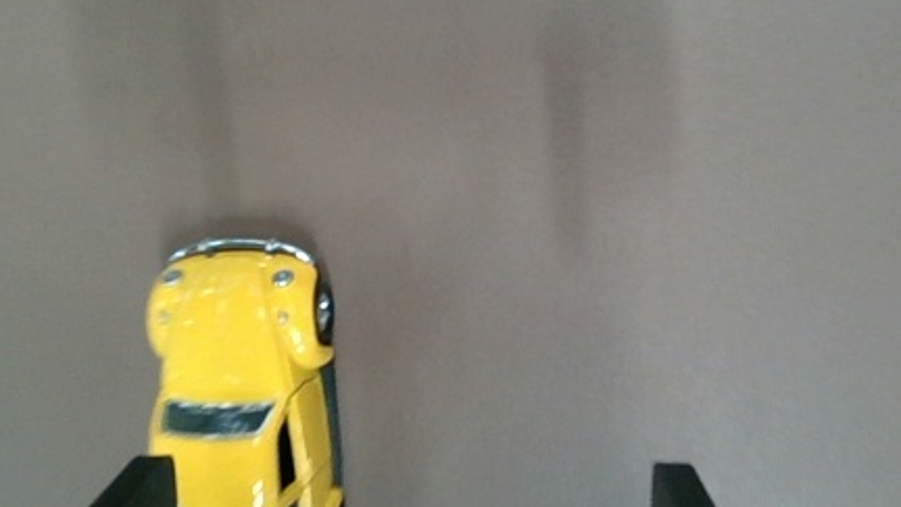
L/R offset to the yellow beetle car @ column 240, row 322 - Left 48 mm.
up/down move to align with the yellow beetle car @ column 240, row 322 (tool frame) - Up 20 mm.
